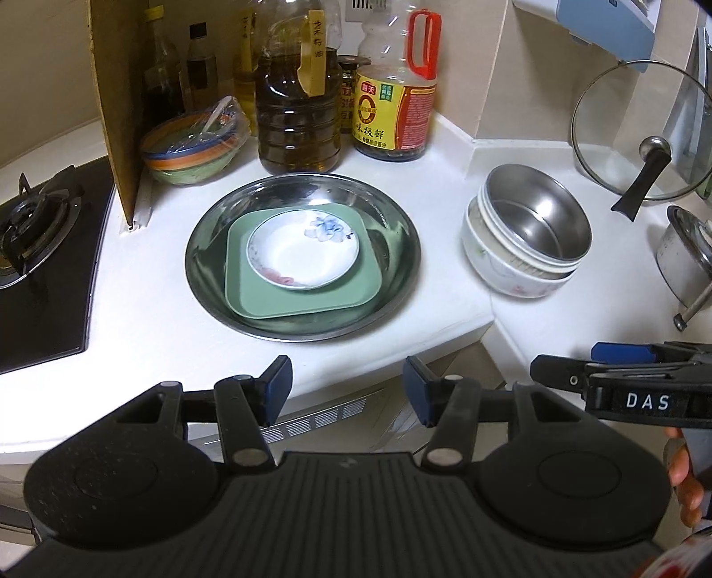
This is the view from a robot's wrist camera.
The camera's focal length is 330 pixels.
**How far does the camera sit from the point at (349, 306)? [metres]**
0.273

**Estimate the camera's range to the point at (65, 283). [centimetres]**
27.6

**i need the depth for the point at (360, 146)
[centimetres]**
44.9

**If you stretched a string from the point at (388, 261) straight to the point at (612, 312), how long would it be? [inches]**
11.2

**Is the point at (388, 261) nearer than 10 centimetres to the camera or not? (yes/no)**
no

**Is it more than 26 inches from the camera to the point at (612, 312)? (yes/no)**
no

